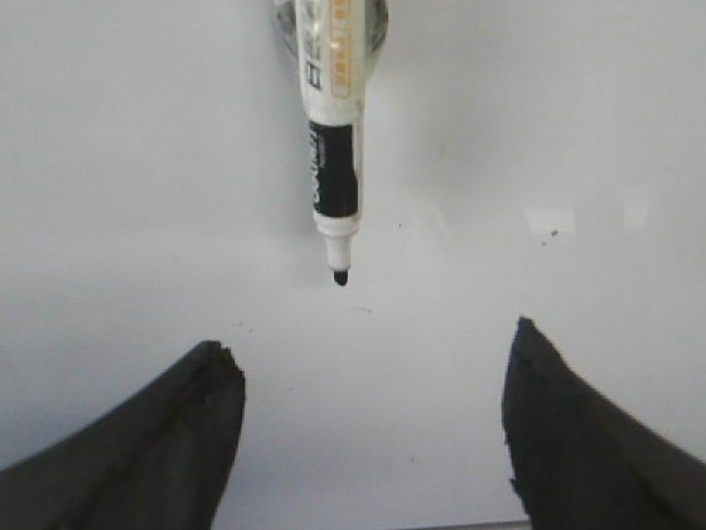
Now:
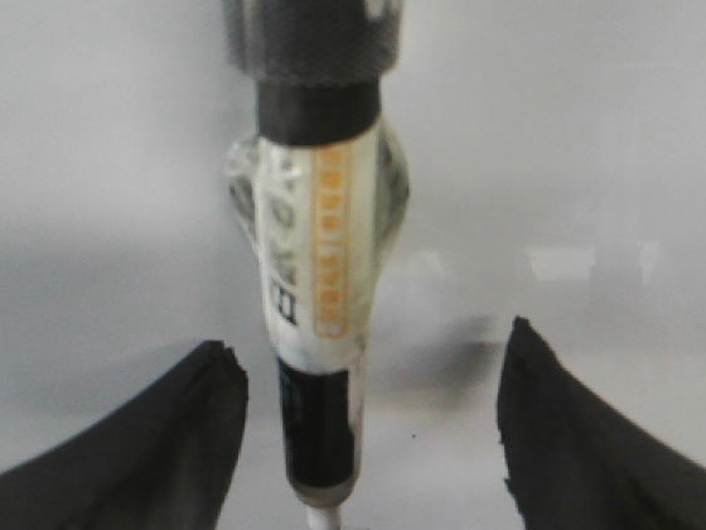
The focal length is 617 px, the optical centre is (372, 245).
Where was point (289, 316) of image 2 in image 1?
[316, 84]
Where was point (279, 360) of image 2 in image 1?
[310, 122]
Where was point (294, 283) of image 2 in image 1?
[319, 58]
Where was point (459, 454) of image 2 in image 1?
[432, 244]
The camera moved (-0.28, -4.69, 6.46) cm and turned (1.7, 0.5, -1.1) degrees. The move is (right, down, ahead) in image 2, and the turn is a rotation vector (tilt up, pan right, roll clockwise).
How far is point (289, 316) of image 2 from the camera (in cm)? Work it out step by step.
Match in image 1: (316, 84)
Lens distortion: small
With the camera's turn undone = (316, 84) rotated by (-1.7, -0.5, 1.1) degrees = (314, 102)
Shift in y = 102 - 316 = -214 px
Pixels from centre = 102 - 245 = -143 px
Depth = (focal length × move down - pixels from centre × move ahead) / shift = (617 × (-4.69) - (-143) × 6.46) / (-214) = (-2893.73 - (-923.78)) / (-214) = -1969.95 / (-214) = 9.2 cm
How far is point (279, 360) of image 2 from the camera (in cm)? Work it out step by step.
Match in image 1: (310, 122)
Lens distortion: small
With the camera's turn undone = (310, 122) rotated by (-1.7, -0.5, 1.1) degrees = (307, 140)
Shift in y = 140 - 360 = -220 px
Pixels from centre = 140 - 245 = -105 px
Depth = (focal length × move down - pixels from centre × move ahead) / shift = (617 × (-4.69) - (-105) × 6.46) / (-220) = (-2893.73 - (-678.3)) / (-220) = -2215.43 / (-220) = 10.1 cm
